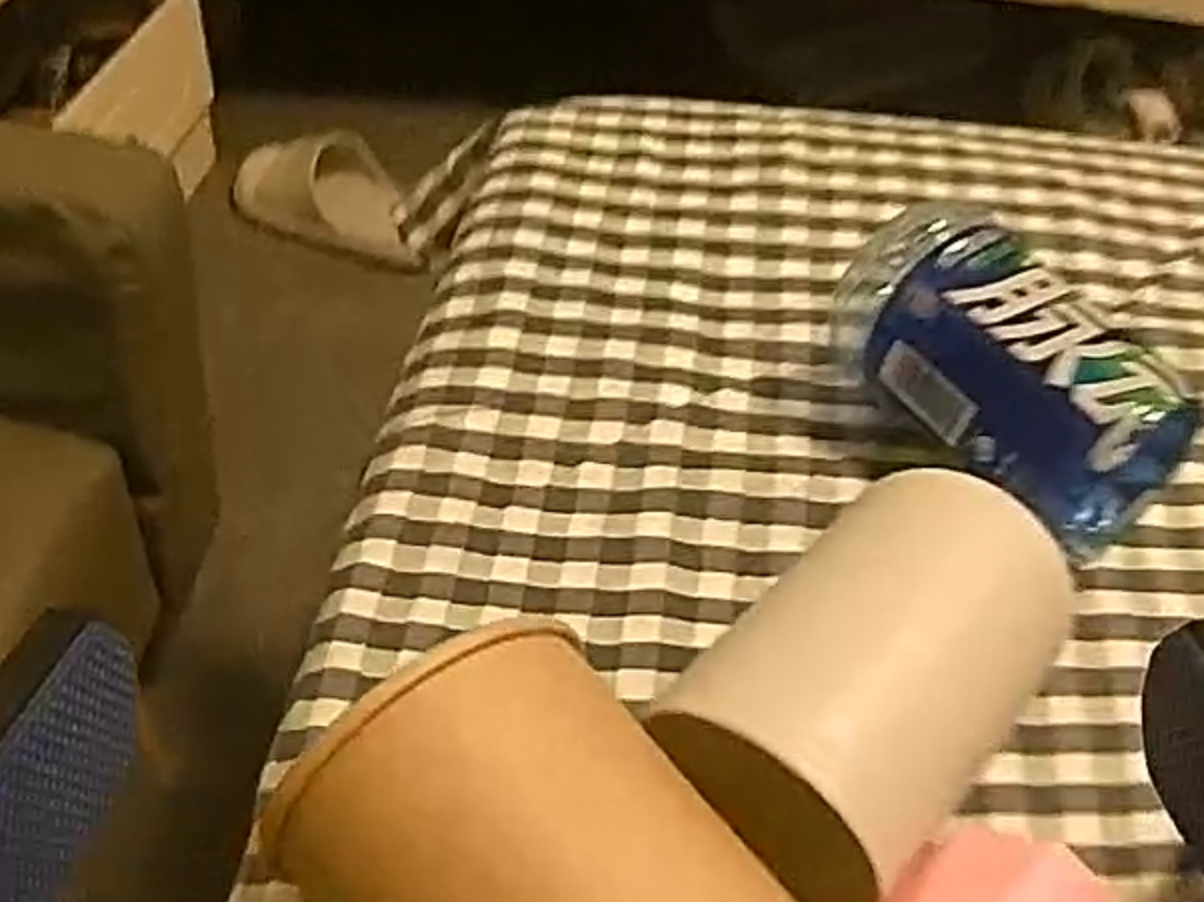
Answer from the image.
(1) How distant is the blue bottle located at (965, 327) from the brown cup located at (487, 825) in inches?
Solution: 8.0 in.
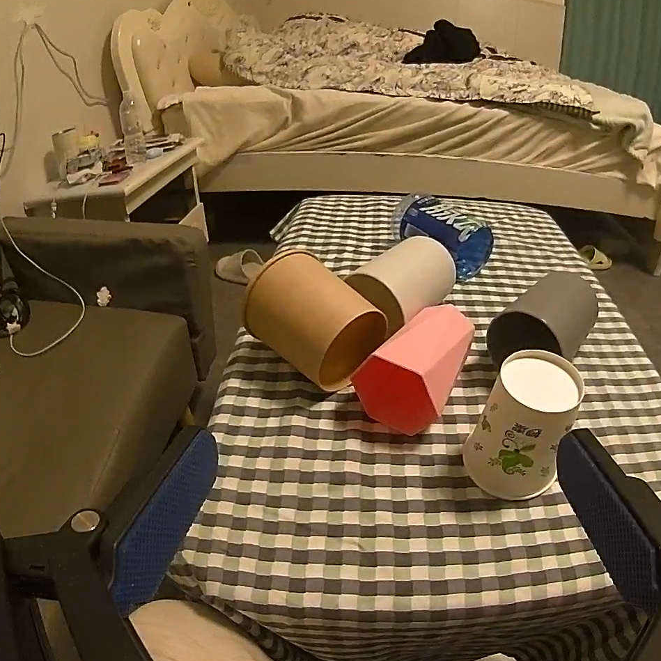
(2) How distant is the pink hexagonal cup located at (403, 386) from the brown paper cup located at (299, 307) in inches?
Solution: 3.7 in.
